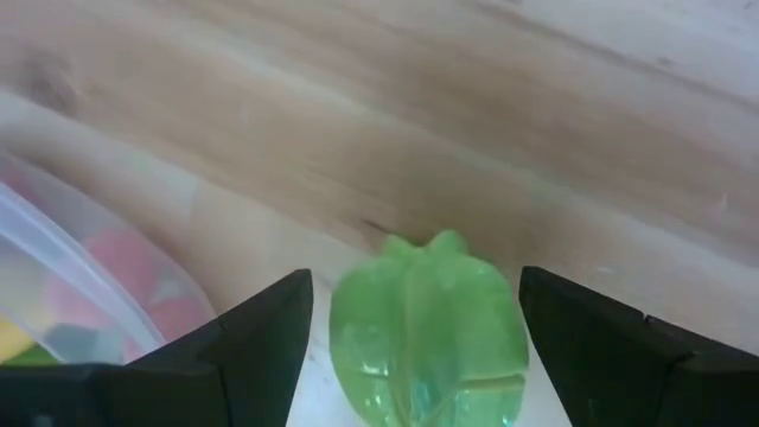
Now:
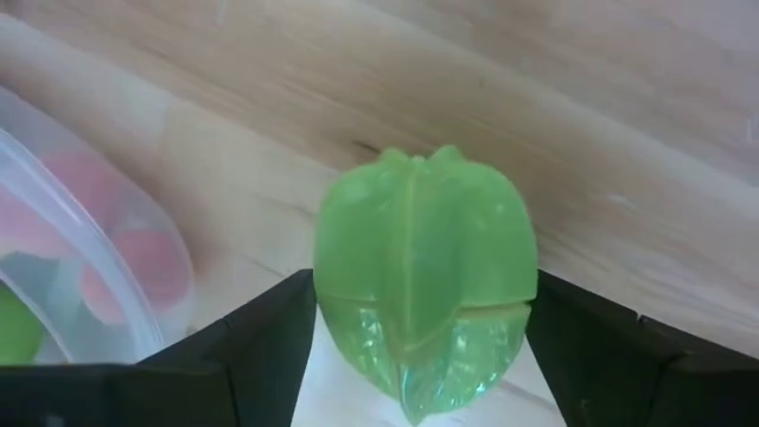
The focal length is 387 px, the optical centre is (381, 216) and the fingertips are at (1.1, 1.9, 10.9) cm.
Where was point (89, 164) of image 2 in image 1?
[128, 243]
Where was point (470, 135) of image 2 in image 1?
[470, 215]
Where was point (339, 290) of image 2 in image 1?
[355, 365]
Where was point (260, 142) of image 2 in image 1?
[279, 220]
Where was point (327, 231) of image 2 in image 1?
[341, 314]
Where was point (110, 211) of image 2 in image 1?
[146, 285]
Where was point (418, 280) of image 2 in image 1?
[421, 358]
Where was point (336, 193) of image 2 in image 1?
[347, 277]
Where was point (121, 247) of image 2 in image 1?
[154, 317]
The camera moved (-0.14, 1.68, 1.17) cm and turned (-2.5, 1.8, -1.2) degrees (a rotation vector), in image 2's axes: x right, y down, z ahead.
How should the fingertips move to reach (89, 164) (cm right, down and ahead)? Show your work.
Same point in image 1: (128, 243)
Lens distortion: small
Without the rotation = (128, 243) rotated by (2.5, -1.8, 1.2) degrees = (110, 221)
Shift in y = 221 - 164 = 57 px
Pixels from centre = 221 - 216 = 5 px
Depth = (focal length × move down - pixels from centre × move ahead) / shift = (387 × 1.68 - 5 × 1.17) / 57 = (650.16 - 5.85) / 57 = 644.31 / 57 = 11.3 cm
Right of the camera = (x - centre x) × depth / focal length = (89 - 381) × 11.3 / 387 = -8.5 cm
Down from the camera = (y - centre y) × depth / focal length = (164 - 216) × 11.3 / 387 = -1.5 cm
Offset = (right, down, depth) - fingertips = (-8.5, -1.5, 11.3) - (1.1, 1.9, 10.9) = (-9.6, -3.4, 0.4) cm
Would closing now pinch that exact spot? no
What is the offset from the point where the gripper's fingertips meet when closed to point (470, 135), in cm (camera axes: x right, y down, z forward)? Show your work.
Same point in image 1: (470, 215)
Lens distortion: small
Without the rotation = (470, 215) rotated by (2.5, -1.8, 1.2) degrees = (458, 200)
Shift in y = 200 - 135 = 65 px
Pixels from centre = 200 - 216 = -16 px
Depth = (focal length × move down - pixels from centre × move ahead) / shift = (387 × 1.68 - (-16) × 1.17) / 65 = (650.16 - (-18.72)) / 65 = 668.88 / 65 = 10.3 cm
Right of the camera = (x - centre x) × depth / focal length = (470 - 381) × 10.3 / 387 = 2.4 cm
Down from the camera = (y - centre y) × depth / focal length = (135 - 216) × 10.3 / 387 = -2.2 cm
Offset = (right, down, depth) - fingertips = (2.4, -2.2, 10.3) - (1.1, 1.9, 10.9) = (1.3, -4.1, -0.6) cm
Would closing now pinch that exact spot? no
